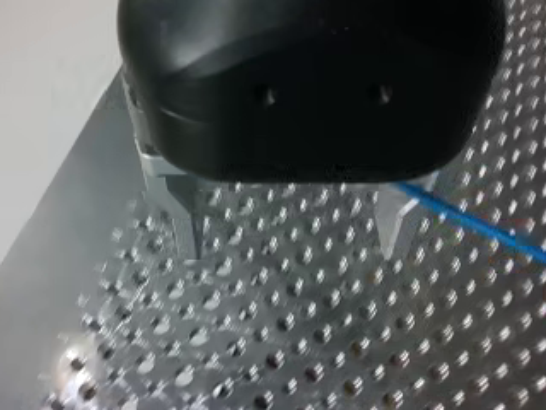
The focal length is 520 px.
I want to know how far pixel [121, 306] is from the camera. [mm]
263 mm.
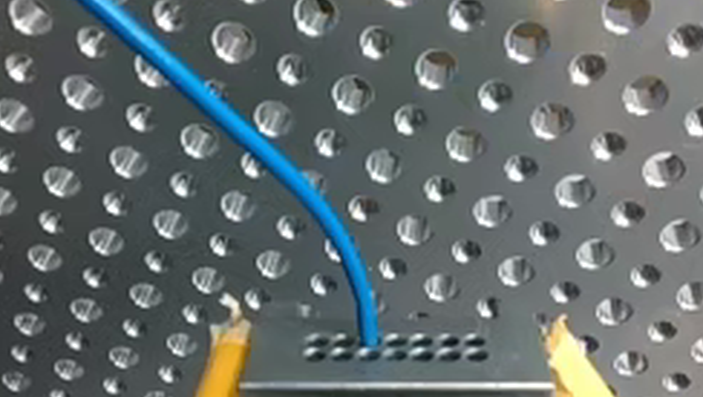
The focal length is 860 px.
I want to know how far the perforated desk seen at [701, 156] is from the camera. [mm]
193 mm.
